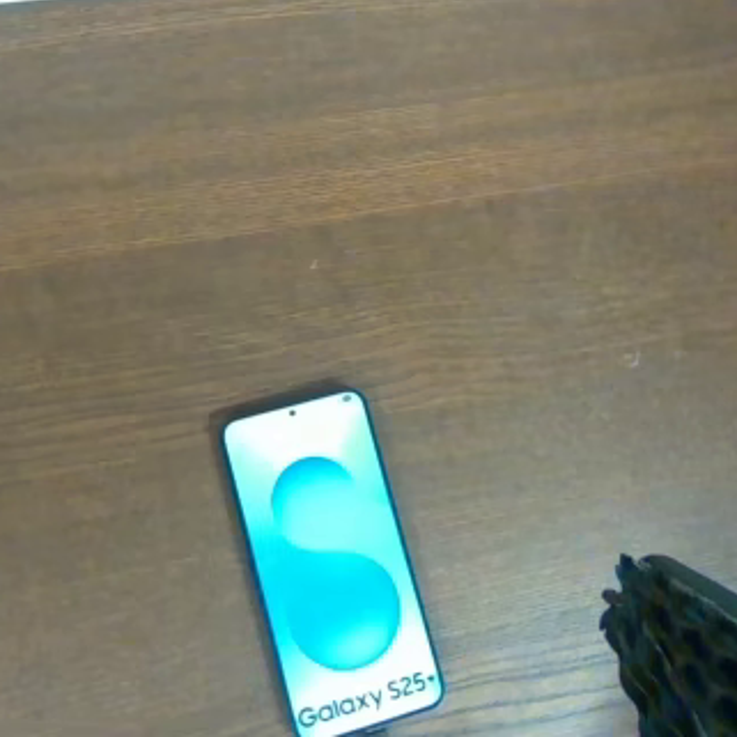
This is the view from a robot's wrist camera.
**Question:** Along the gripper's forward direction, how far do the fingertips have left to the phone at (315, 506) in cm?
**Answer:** 21.9

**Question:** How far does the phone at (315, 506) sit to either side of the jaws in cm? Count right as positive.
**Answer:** +1.6

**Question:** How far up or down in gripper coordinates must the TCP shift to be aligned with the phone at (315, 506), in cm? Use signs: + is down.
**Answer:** +16.9

